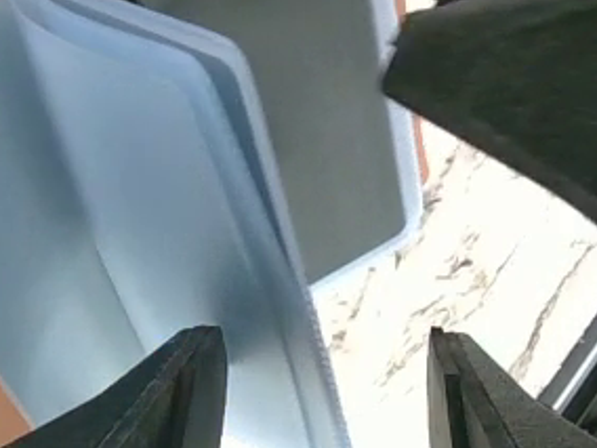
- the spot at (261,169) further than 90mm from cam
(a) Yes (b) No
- (a)
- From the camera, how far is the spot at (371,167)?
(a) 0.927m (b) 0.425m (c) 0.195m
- (c)
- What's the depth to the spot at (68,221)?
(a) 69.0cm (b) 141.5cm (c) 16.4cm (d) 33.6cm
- (c)
